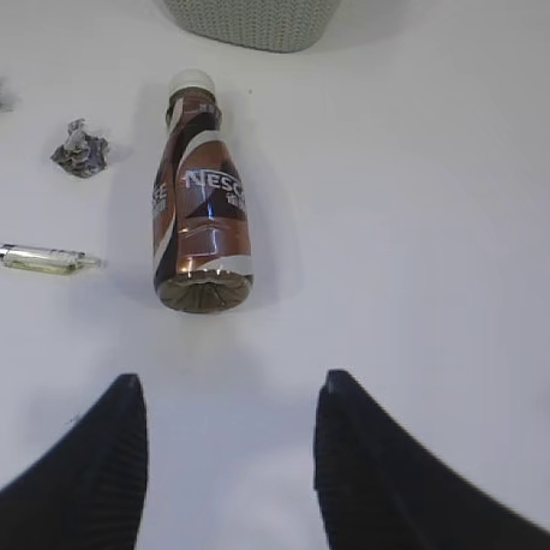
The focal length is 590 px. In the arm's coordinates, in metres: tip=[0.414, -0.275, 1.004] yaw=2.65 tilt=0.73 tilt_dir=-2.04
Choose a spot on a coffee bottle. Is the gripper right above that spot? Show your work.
Coffee bottle: pixel (203, 264)
Spot straight below the gripper: (227, 429)
Error right in the picture: about -0.013 m
Error up in the picture: about 0.085 m
Picture right, in the arm's axes = (cos(yaw), sin(yaw)) = (cos(2.65), sin(2.65)) = (-0.882, 0.472)
Picture up, in the arm's axes = (-sin(yaw), cos(yaw)) = (-0.472, -0.882)
Move = error right * picture right + error up * picture up = -0.013 * (-0.882, 0.472) + 0.085 * (-0.472, -0.882) = (-0.029, -0.081) m
Target = tip + move = (0.414, -0.275) + (-0.029, -0.081) = (0.385, -0.356) m
Distance to move = sqrt((-0.029)^2 + (-0.081)^2) = 0.086 m
Lined up (within 0.02 m)? 0.086 >= 0.02, so no
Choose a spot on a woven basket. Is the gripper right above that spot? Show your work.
Woven basket: pixel (264, 24)
Spot straight below the gripper: (227, 429)
Error right in the picture: about 0.028 m
Error up in the picture: about 0.280 m
Picture right, in the arm's axes = (cos(yaw), sin(yaw)) = (cos(2.65), sin(2.65)) = (-0.882, 0.472)
Picture up, in the arm's axes = (-sin(yaw), cos(yaw)) = (-0.472, -0.882)
Move = error right * picture right + error up * picture up = 0.028 * (-0.882, 0.472) + 0.280 * (-0.472, -0.882) = (-0.157, -0.234) m
Target = tip + move = (0.414, -0.275) + (-0.157, -0.234) = (0.257, -0.509) m
Distance to move = sqrt((-0.157)^2 + (-0.234)^2) = 0.282 m
Lined up (within 0.02 m)? 0.282 >= 0.02, so no
